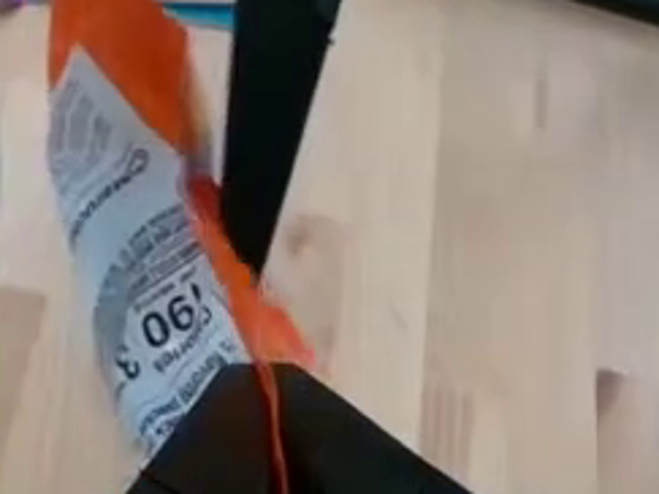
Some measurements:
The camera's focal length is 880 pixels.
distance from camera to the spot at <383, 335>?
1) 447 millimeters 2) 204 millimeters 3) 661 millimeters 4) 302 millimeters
1
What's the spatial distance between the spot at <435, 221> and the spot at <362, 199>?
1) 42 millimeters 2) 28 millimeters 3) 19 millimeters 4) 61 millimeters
1
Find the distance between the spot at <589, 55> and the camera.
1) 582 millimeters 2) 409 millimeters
1
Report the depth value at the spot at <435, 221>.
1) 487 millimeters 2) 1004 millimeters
1
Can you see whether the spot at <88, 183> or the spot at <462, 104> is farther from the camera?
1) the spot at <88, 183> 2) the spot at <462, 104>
2
